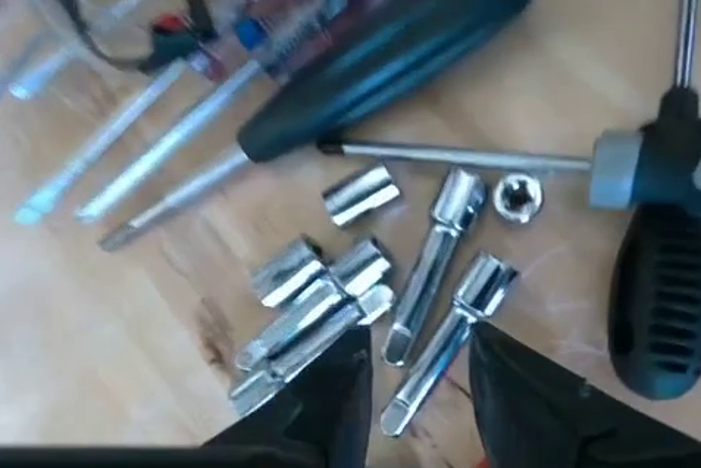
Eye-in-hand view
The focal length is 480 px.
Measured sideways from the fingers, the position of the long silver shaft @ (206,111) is 8 centimetres to the left.
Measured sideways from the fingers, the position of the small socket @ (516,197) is 4 centimetres to the right.
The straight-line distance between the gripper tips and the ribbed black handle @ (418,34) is 11 centimetres.
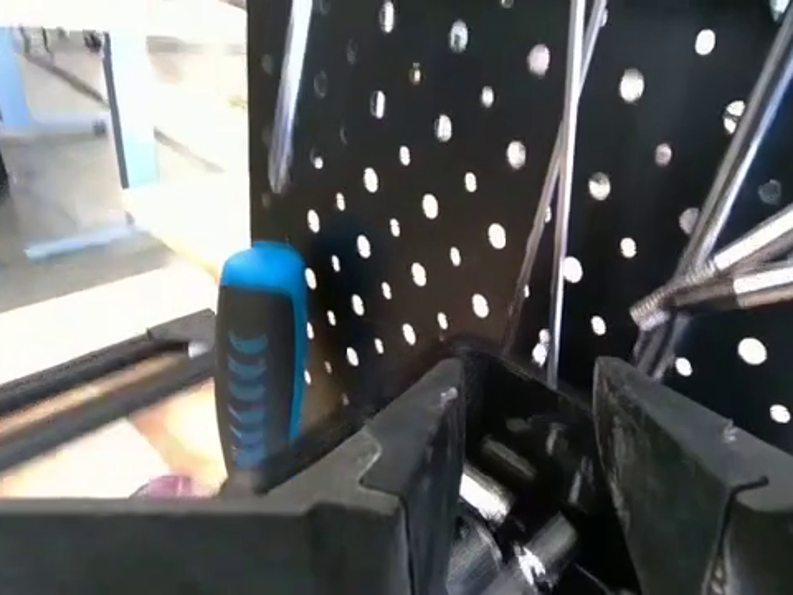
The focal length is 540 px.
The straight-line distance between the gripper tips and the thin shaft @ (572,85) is 7 centimetres.
